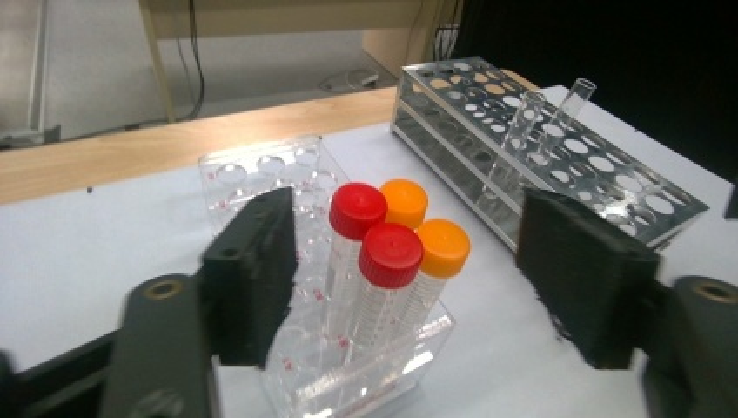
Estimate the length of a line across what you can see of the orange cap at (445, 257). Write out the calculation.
Physical span: about 2.1 cm
Endpoints: (442, 220), (447, 278)
Span in the image = sqrt((447 - 442)^2 + (278 - 220)^2) = 58 px
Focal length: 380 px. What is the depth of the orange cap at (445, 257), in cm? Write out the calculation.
Depth = focal length * physical span / span in the image = 380 * 2.1 / 58 = 13.8 cm
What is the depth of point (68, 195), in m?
0.28
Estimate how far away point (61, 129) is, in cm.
140.6
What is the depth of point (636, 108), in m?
1.03
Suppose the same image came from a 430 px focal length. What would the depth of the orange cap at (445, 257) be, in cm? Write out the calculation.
Depth = focal length * physical span / span in the image = 430 * 2.1 / 58 = 15.6 cm
